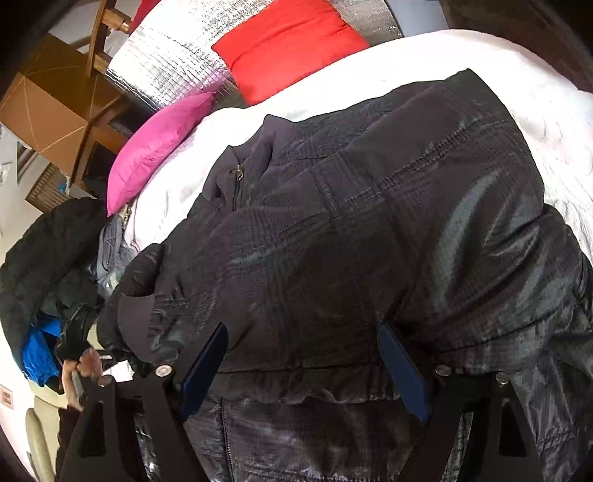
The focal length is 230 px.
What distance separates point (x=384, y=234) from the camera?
12.7 centimeters
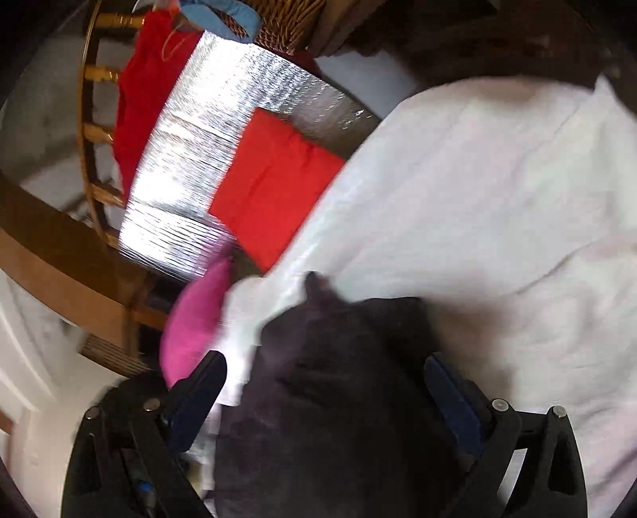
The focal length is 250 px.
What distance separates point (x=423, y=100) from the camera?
30.4 centimeters
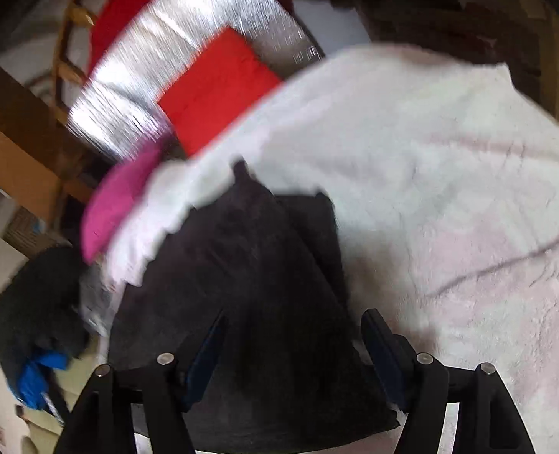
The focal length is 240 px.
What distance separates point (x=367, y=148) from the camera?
26.0 centimeters
